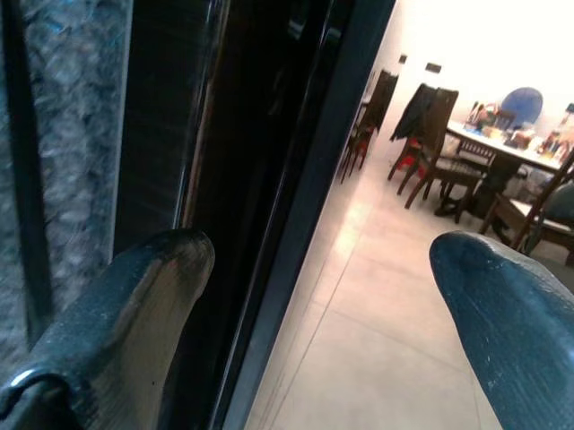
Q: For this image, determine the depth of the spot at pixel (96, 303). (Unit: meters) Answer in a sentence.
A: The range from the camera to the spot at pixel (96, 303) is 0.061 meters.
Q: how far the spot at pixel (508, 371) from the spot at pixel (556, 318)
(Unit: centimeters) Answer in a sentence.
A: The distance from the spot at pixel (508, 371) to the spot at pixel (556, 318) is 1.5 centimeters.
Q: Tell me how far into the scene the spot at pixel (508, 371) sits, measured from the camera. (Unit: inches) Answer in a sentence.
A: From where the picture was taken, the spot at pixel (508, 371) is about 2.7 inches away.
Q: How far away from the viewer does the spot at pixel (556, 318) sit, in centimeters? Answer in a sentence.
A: The z-distance from the camera to the spot at pixel (556, 318) is 6.1 centimeters.
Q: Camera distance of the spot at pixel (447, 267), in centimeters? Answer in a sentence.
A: The distance from the camera to the spot at pixel (447, 267) is 9.3 centimeters.
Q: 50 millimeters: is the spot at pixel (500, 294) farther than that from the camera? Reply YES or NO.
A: YES.
